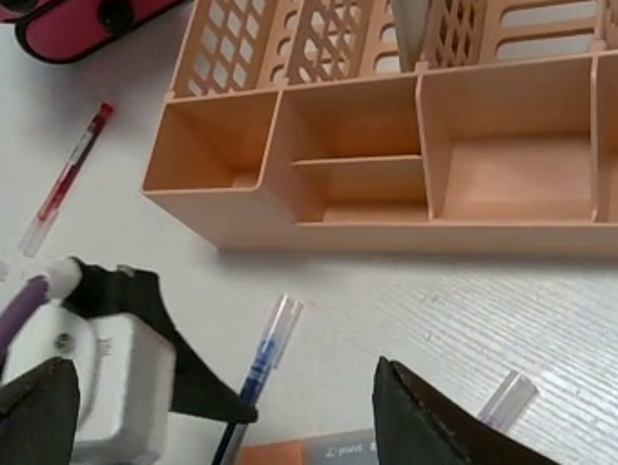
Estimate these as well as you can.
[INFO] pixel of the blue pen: x=256, y=378
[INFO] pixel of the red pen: x=68, y=172
